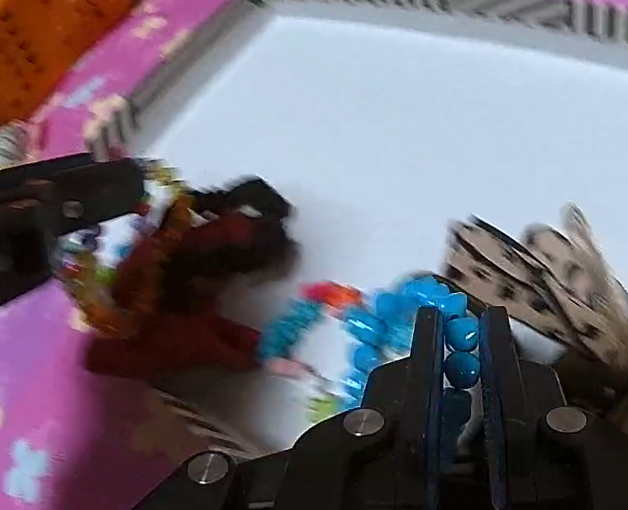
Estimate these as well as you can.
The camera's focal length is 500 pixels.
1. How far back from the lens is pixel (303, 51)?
Approx. 0.294m.
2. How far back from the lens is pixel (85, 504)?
Approx. 0.193m.
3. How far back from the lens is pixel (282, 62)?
Approx. 0.296m.
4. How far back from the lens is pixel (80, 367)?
Approx. 0.235m.
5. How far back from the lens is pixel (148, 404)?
Approx. 0.207m.
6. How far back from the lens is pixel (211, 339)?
Approx. 0.174m.
